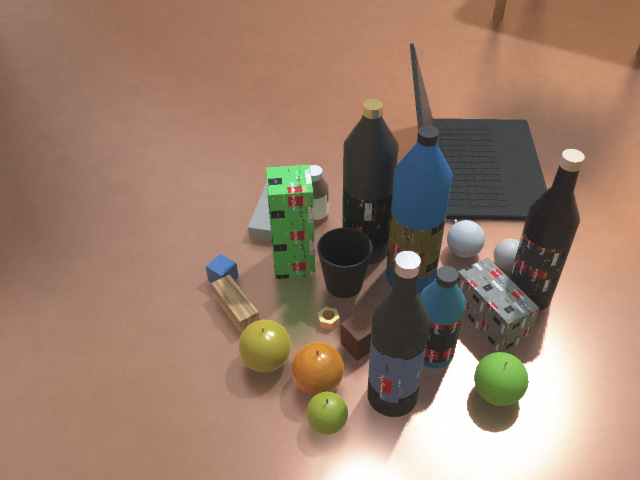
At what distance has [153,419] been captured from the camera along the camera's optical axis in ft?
3.280

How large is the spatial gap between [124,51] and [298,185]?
36.30 inches

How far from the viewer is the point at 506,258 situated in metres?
1.160

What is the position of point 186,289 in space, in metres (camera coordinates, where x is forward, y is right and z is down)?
(1.176, -0.233, 0.086)

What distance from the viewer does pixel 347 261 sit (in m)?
1.184

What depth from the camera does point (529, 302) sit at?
1.045m

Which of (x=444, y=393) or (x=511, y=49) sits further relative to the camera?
(x=511, y=49)

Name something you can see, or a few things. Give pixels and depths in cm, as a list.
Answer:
- nut (328, 313): 112.4 cm
- laptop (484, 161): 139.0 cm

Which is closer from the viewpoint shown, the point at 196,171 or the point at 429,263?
the point at 429,263

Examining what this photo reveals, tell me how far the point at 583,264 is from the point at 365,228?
40.2 centimetres

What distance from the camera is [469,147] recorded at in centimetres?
142.4

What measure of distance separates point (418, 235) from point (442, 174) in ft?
0.371

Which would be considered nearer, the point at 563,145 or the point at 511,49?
the point at 563,145

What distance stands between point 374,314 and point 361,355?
7.66 inches

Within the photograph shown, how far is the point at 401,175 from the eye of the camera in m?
1.009

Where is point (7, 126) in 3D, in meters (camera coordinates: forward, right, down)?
(1.522, -0.705, -0.256)

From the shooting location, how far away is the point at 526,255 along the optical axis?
106.0cm

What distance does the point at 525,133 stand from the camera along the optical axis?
4.779 ft
